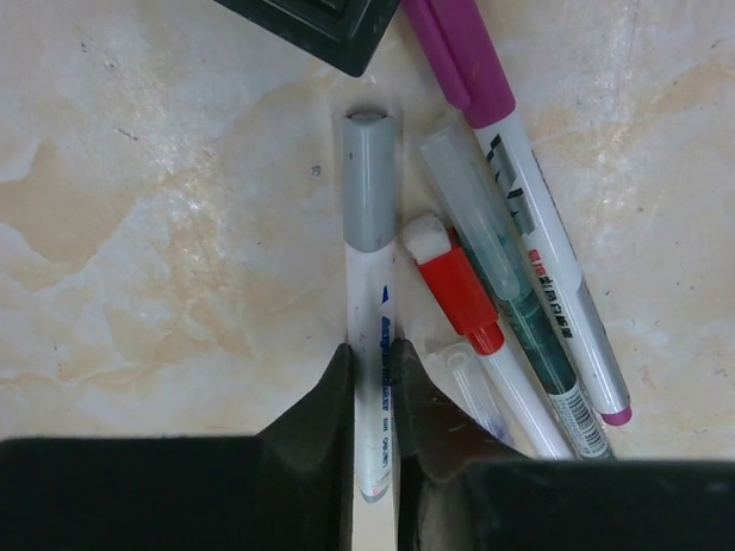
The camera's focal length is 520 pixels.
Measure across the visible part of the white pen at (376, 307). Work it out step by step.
Physical span ≈ 1.2 cm
Opposite edges: (349, 307), (394, 307)
Span in the image = 394 - 349 = 45 px
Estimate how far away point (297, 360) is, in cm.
15.4
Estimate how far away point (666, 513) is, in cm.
3.2
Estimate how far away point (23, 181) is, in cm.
12.7
